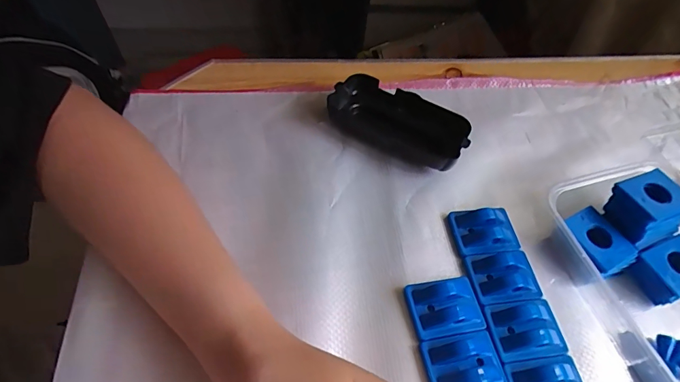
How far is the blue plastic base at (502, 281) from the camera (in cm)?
26.5
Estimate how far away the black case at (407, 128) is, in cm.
33.1
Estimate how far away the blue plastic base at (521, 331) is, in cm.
24.4
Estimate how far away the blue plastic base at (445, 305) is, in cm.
24.8
